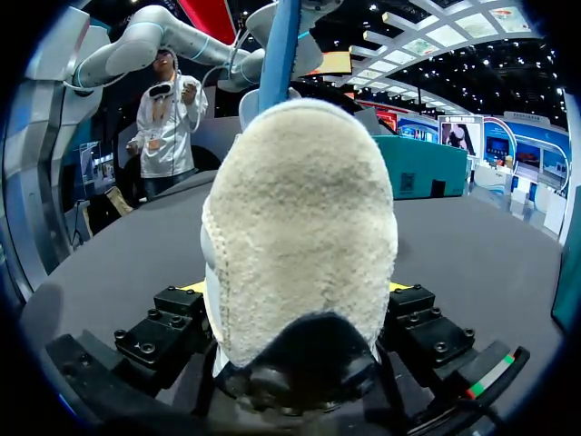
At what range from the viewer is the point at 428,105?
17.371 ft

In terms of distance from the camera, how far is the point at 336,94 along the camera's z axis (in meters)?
2.283

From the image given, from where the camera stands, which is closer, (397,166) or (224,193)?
(224,193)

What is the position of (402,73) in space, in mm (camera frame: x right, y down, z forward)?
(3735, -4705, 4643)

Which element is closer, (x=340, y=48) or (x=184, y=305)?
(x=184, y=305)

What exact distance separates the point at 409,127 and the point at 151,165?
6.622 m

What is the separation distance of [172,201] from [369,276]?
48.5cm

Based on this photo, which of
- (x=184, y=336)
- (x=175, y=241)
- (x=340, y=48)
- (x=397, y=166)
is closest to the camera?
(x=184, y=336)

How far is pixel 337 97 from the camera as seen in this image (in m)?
2.310

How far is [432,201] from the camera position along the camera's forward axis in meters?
0.372

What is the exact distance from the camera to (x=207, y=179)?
663mm

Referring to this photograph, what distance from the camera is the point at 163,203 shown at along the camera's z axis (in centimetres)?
39.4

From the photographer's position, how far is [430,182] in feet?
1.254

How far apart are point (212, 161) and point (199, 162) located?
20.4cm

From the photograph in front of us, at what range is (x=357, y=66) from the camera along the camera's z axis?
16.328 ft

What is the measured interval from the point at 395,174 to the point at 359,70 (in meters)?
6.889

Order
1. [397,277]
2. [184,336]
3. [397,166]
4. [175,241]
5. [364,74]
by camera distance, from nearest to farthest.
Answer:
[184,336]
[397,277]
[175,241]
[397,166]
[364,74]

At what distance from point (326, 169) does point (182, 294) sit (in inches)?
3.23

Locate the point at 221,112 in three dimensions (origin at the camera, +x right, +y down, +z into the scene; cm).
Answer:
(-98.9, -131.7, 225.4)

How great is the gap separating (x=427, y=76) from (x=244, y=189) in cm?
775.9

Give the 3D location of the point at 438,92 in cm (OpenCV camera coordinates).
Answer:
(521.0, -422.0, 450.2)

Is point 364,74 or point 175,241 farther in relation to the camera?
point 364,74

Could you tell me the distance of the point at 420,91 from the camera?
192.81 inches
